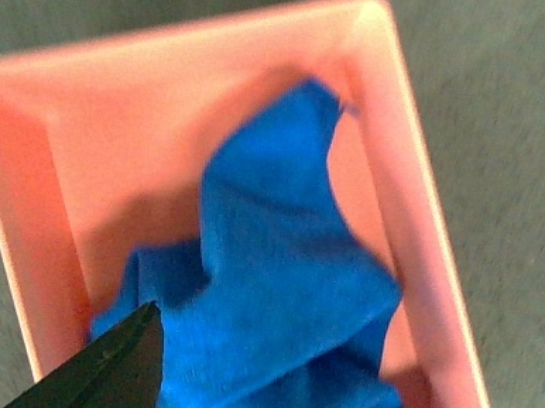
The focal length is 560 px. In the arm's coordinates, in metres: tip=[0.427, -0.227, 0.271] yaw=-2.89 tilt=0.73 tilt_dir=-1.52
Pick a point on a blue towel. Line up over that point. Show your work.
Blue towel: pixel (268, 318)
Spot straight below the gripper: (285, 309)
Offset right in the picture ≈ -0.009 m
Offset up in the picture ≈ -0.005 m
Picture right, in the arm's axes = (cos(yaw), sin(yaw)) = (cos(-2.89), sin(-2.89)) = (-0.969, -0.249)
Picture up, in the arm's axes = (-sin(yaw), cos(yaw)) = (0.249, -0.969)
Move = offset right × picture right + offset up × picture up = -0.009 × (-0.969, -0.249) + (-0.005) × (0.249, -0.969) = (0.007, 0.007) m
Target = tip + move = (0.427, -0.227) + (0.007, 0.007) = (0.434, -0.220) m
Length of the move = √(0.007² + 0.007²) = 0.010 m
Lined up to begin with (within 0.02 m)? 0.010 < 0.02, so yes
